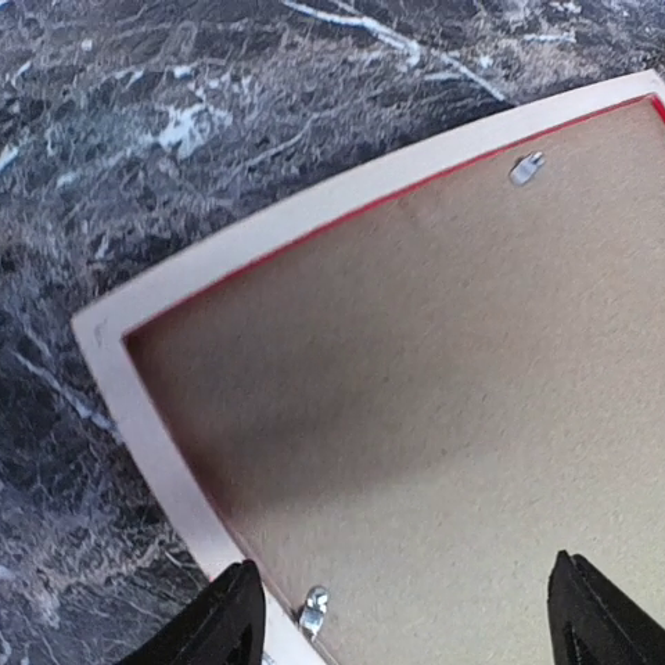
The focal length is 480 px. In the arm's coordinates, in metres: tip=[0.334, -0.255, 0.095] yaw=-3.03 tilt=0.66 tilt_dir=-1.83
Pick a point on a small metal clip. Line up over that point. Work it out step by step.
Small metal clip: at (527, 166)
Where the gripper would land: (349, 518)
Error right in the picture ≈ 0.085 m
Error up in the picture ≈ 0.154 m
Picture right, in the arm's axes = (cos(yaw), sin(yaw)) = (cos(-3.03), sin(-3.03)) = (-0.994, -0.111)
Picture up, in the arm's axes = (-sin(yaw), cos(yaw)) = (0.111, -0.994)
Move = error right × picture right + error up × picture up = 0.085 × (-0.994, -0.111) + 0.154 × (0.111, -0.994) = (-0.067, -0.163) m
Goal = tip + move = (0.334, -0.255) + (-0.067, -0.163) = (0.267, -0.418) m
Length of the move = √((-0.067)² + (-0.163)²) = 0.176 m
Lined up to begin with (within 0.02 m)? 0.176 ≥ 0.02, so no
